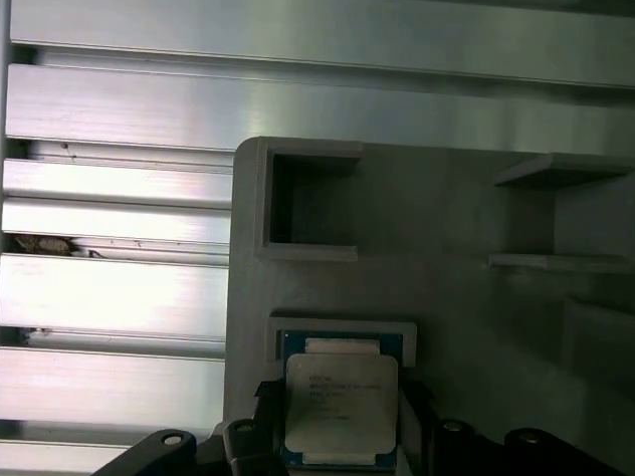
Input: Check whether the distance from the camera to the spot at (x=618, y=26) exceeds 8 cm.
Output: Yes.
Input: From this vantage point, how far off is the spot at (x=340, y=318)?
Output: 16.2 cm.
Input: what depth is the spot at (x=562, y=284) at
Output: 16.5 cm.
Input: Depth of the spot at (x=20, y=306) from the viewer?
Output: 16.7 cm.
